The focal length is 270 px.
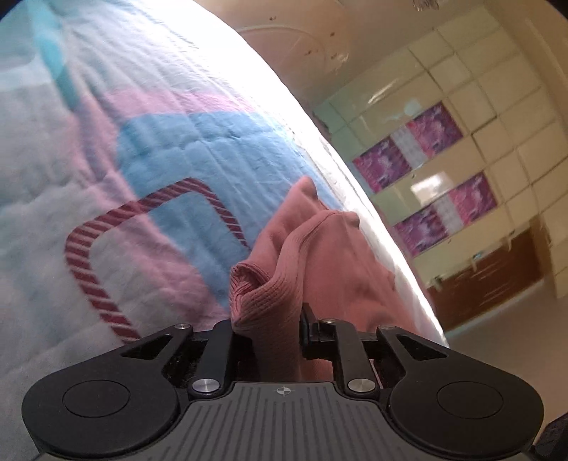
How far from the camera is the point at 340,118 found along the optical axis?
2.143 m

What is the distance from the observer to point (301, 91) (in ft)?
5.043

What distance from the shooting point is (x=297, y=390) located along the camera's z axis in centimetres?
6.3

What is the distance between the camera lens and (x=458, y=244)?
2.215m

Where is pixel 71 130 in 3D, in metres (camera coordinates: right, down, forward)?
(-0.119, -0.067, 0.100)

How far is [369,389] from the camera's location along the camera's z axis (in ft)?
0.198

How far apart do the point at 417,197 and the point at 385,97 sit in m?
0.958

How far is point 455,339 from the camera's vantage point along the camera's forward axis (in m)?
2.869

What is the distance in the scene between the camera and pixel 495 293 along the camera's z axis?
8.491 feet

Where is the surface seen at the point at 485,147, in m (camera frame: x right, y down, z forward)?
(1.802, -0.928, 1.744)

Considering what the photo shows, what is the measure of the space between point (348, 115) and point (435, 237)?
141.5cm

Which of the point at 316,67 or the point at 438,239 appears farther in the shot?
the point at 438,239

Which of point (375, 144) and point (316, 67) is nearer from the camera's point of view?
point (316, 67)

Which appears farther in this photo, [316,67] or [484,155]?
[484,155]

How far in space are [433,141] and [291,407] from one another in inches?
98.81

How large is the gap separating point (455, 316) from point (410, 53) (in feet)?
10.201

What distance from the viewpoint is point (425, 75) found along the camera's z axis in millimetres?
1711
